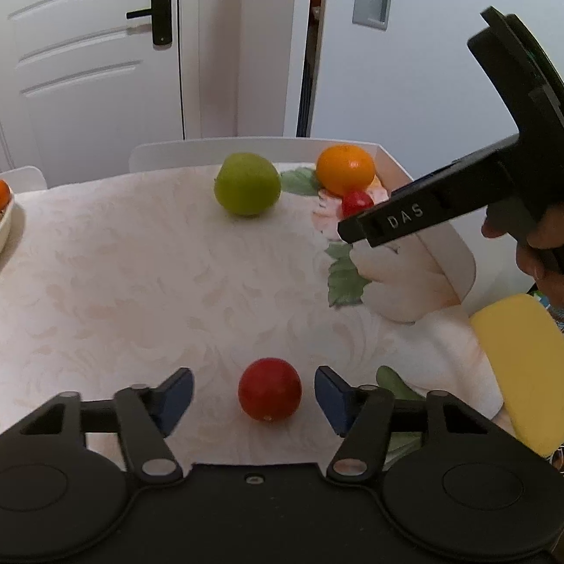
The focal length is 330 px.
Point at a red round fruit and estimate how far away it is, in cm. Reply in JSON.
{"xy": [270, 390], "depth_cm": 14.0}
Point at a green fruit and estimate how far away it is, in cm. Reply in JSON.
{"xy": [248, 183], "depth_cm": 23.9}
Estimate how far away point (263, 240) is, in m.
0.249
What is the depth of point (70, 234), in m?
0.247
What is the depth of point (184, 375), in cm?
12.8
